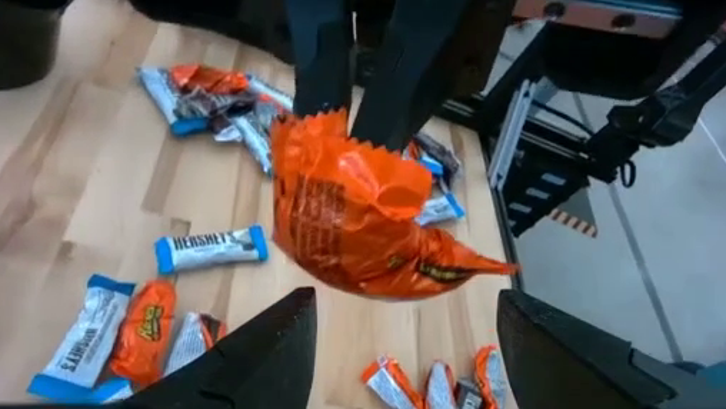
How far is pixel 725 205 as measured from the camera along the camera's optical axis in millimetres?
3255

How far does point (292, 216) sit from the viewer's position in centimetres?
9.4

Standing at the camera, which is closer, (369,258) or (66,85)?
(369,258)

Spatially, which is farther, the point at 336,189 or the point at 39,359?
the point at 39,359

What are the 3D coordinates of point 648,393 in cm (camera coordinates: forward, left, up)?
(6.0, -3.8, -2.5)

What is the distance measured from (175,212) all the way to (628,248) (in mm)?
2559

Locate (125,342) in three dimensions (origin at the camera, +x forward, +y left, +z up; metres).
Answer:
(0.315, 0.164, -0.095)

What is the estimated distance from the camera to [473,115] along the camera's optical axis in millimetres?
706

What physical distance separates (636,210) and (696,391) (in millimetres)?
3066

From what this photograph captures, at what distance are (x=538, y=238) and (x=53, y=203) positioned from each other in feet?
6.767

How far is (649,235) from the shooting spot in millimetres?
2594

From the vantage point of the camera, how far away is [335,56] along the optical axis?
4.69 inches

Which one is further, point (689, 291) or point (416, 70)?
point (689, 291)

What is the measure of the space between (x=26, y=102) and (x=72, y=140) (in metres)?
0.054

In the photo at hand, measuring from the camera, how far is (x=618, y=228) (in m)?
2.491

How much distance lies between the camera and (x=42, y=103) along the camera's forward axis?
0.415m

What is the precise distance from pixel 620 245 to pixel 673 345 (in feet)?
1.798

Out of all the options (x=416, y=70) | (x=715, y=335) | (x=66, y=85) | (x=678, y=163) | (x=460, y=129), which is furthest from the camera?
(x=678, y=163)

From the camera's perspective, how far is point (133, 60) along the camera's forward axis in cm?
49.2

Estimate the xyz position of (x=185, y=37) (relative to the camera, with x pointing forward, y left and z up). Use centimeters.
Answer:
(54.6, 20.6, 19.3)

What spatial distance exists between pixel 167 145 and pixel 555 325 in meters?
0.433

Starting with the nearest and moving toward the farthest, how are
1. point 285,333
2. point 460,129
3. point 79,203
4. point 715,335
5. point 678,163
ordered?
point 285,333 < point 79,203 < point 460,129 < point 715,335 < point 678,163

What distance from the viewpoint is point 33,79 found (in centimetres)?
41.9
